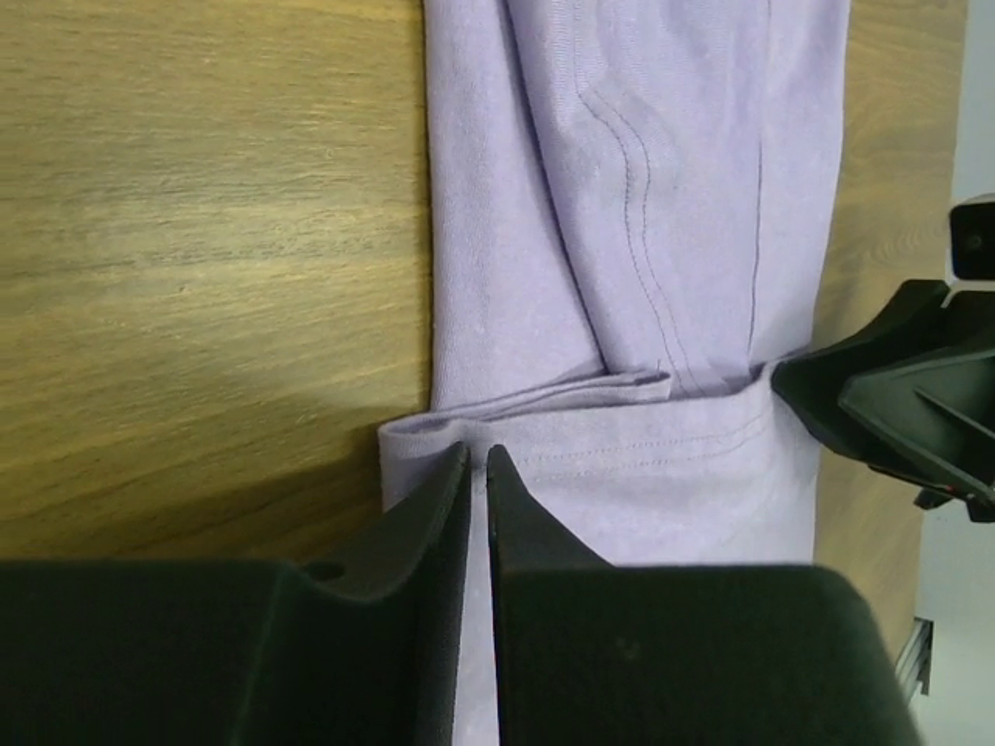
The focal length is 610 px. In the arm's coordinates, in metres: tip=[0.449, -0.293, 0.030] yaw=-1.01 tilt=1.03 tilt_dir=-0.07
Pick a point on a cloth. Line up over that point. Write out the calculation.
Cloth: pixel (633, 151)
Spot straight below the gripper: (460, 453)
Offset right in the picture ≈ 0.056 m
Offset up in the picture ≈ 0.081 m
Picture right, in the arm's axes = (cos(yaw), sin(yaw)) = (cos(-1.01), sin(-1.01)) = (0.532, -0.847)
Picture up, in the arm's axes = (-sin(yaw), cos(yaw)) = (0.847, 0.532)
Move = offset right × picture right + offset up × picture up = 0.056 × (0.532, -0.847) + 0.081 × (0.847, 0.532) = (0.098, -0.004) m
New position = tip + move = (0.449, -0.293) + (0.098, -0.004) = (0.547, -0.297) m
Distance to move = √(0.098² + (-0.004)²) = 0.098 m
Already lined up (within 0.02 m)? 0.098 ≥ 0.02, so no
